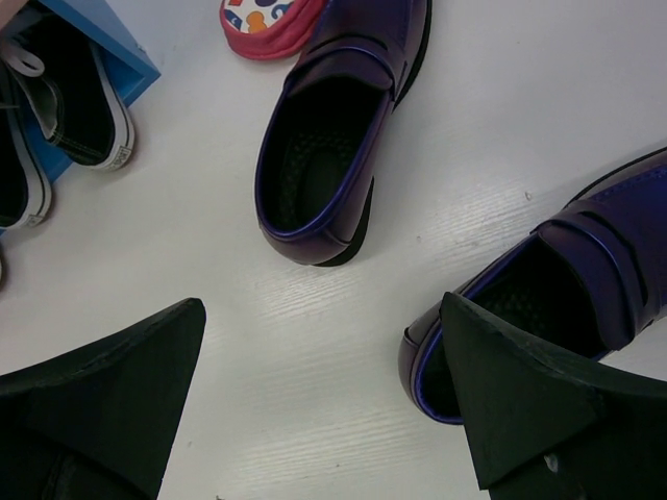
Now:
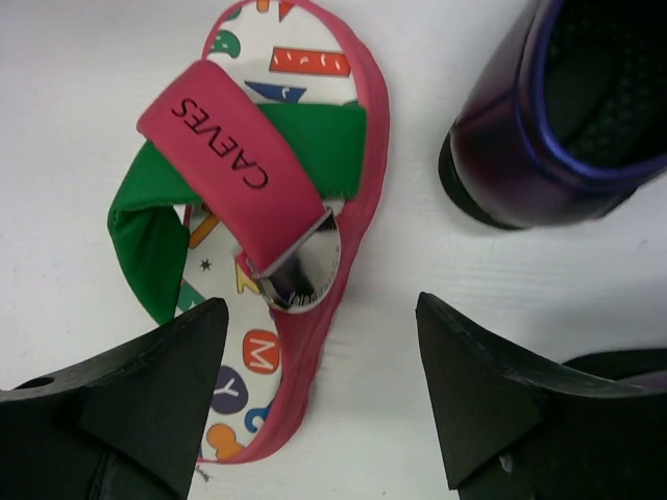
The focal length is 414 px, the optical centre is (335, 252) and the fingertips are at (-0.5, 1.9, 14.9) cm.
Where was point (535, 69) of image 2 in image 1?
[258, 208]
